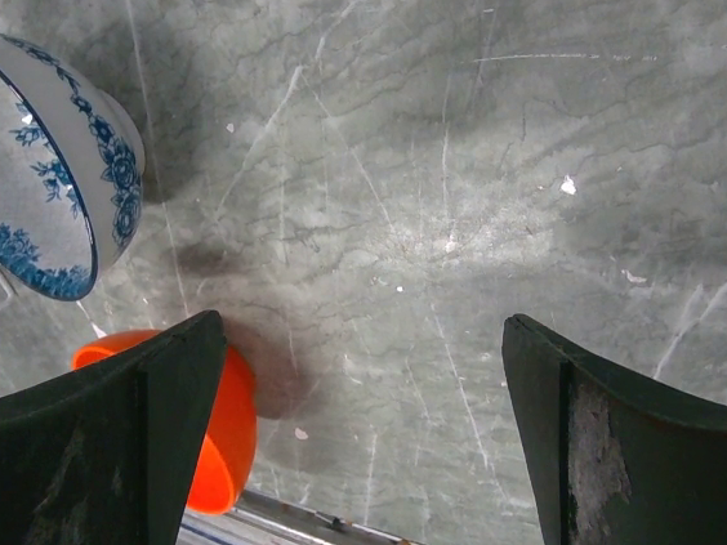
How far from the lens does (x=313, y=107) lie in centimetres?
18.3

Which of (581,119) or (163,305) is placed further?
(163,305)

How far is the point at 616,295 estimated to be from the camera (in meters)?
0.160

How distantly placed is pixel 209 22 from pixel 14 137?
135 mm

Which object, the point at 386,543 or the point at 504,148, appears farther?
the point at 386,543

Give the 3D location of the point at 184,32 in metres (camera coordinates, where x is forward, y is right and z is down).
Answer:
(0.196, -0.069, -0.093)

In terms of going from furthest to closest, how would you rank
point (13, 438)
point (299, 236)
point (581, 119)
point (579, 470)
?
point (299, 236) → point (581, 119) → point (579, 470) → point (13, 438)

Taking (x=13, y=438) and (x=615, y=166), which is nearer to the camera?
(x=13, y=438)

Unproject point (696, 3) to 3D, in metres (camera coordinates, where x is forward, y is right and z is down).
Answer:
(0.114, 0.079, -0.064)

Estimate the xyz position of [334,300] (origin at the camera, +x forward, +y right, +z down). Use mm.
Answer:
(229, -13, 13)

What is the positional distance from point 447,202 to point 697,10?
8.7 cm

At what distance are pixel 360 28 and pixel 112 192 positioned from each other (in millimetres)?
115

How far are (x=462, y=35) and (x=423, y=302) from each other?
10.0 cm

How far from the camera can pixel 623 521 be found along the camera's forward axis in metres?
0.079

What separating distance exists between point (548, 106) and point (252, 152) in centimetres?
12.0

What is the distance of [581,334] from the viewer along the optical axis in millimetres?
174

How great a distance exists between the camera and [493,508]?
246mm

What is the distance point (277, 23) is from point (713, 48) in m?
0.131

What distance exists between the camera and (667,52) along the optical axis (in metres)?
0.121

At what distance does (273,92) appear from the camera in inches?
7.43

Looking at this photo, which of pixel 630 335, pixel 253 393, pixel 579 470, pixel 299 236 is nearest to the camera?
pixel 579 470

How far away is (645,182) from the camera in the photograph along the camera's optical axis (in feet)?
0.456

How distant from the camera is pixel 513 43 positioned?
5.45 inches
